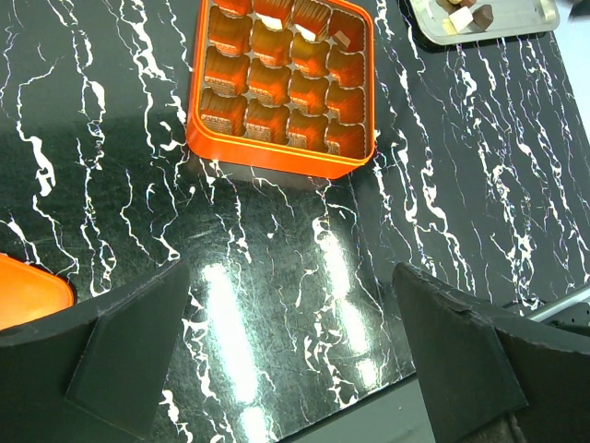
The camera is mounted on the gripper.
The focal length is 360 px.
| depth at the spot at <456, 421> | 9.6 cm |
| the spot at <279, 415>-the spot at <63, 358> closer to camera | the spot at <63, 358> |
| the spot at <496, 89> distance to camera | 55.5 cm |
